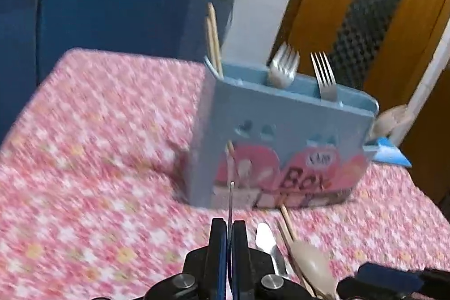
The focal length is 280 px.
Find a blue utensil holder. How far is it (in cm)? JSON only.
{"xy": [326, 135], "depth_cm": 21.6}
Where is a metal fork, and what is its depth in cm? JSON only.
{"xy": [284, 66], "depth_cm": 24.5}
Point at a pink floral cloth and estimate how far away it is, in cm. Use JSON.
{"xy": [78, 215], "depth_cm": 18.5}
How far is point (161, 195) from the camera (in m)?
0.237
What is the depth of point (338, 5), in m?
1.167
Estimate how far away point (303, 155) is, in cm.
22.1
